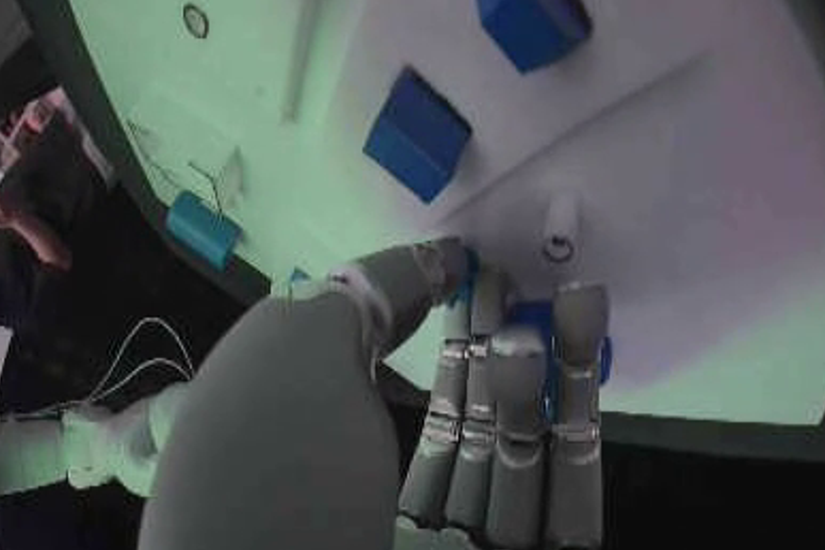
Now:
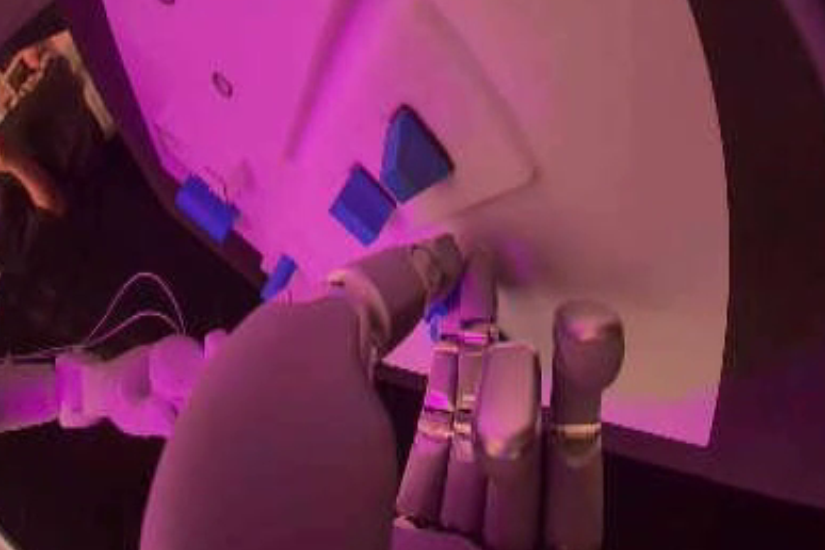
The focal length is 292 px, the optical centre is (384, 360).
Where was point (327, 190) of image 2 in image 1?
[349, 149]
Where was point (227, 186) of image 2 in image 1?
[216, 183]
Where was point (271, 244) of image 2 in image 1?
[278, 258]
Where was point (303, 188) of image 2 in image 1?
[314, 158]
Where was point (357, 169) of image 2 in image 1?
[407, 77]
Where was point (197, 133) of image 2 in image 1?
[174, 120]
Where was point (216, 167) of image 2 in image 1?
[199, 157]
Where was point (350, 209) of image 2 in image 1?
[403, 129]
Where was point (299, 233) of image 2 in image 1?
[311, 234]
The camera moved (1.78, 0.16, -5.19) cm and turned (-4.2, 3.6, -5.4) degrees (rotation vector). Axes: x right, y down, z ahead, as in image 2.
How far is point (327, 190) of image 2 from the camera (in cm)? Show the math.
In image 1: (349, 149)
Lens distortion: too large to triangulate
Estimated depth ≈ 14.2 cm
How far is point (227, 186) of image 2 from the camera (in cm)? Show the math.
In image 1: (216, 183)
Lens distortion: too large to triangulate
Estimated depth ≈ 16.5 cm
